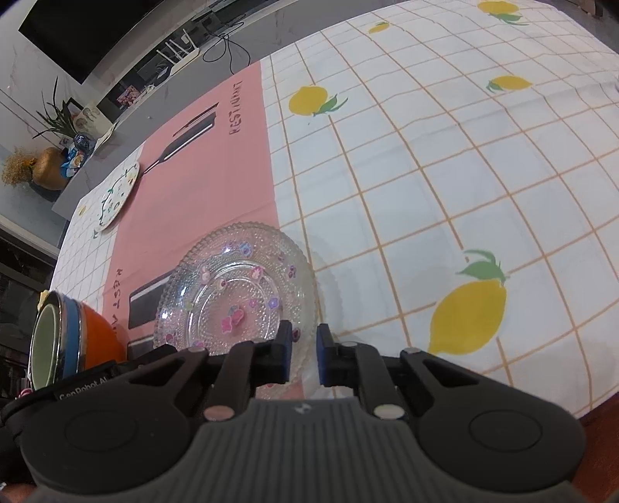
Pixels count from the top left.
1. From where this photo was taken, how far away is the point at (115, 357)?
0.234 metres.
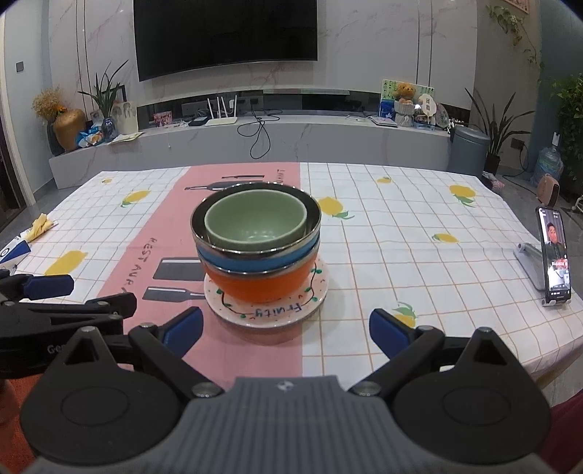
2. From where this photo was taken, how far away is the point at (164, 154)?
1.607 metres.
